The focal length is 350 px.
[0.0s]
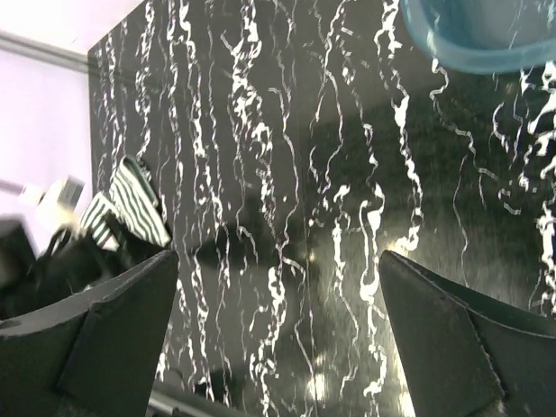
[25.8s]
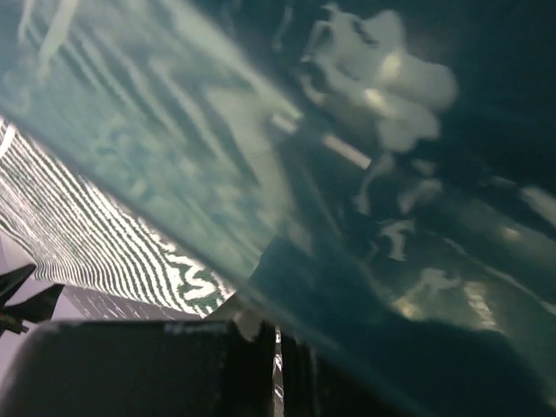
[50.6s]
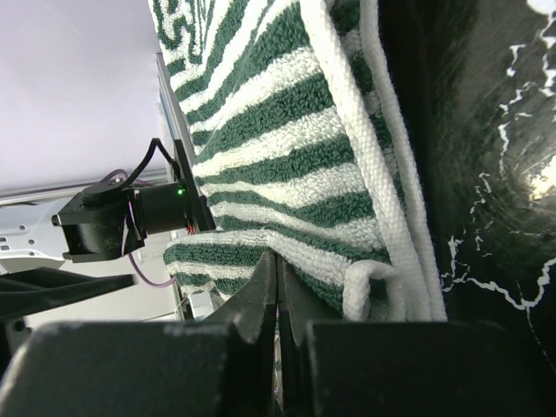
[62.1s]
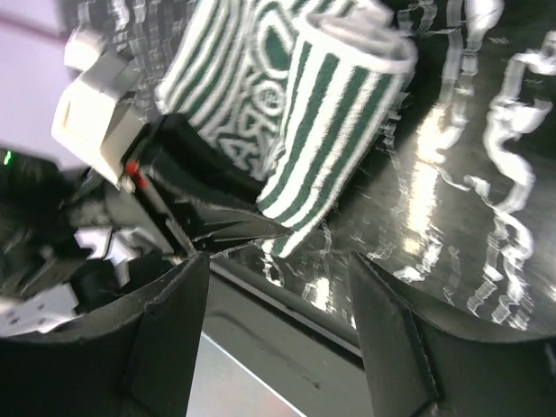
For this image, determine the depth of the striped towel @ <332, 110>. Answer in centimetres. That's 21 cm.
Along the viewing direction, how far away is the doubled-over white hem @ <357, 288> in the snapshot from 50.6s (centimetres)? It's roughly 9 cm from the lens.
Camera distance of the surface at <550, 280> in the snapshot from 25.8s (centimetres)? 9 cm or so.
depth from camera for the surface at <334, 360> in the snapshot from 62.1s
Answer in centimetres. It's 35 cm away.
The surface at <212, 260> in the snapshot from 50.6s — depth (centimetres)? Close to 18 cm.
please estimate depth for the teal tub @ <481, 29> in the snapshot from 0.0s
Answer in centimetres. It's 30 cm away.
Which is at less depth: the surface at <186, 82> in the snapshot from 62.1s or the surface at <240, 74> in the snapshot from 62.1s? The nearer one is the surface at <240, 74> in the snapshot from 62.1s.
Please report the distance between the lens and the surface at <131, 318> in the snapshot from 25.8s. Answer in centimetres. Maybe 46 cm.
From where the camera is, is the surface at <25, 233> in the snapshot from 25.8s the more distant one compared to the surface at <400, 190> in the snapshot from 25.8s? Yes.
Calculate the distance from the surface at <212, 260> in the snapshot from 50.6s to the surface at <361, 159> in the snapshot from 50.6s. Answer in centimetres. Roughly 11 cm in a straight line.
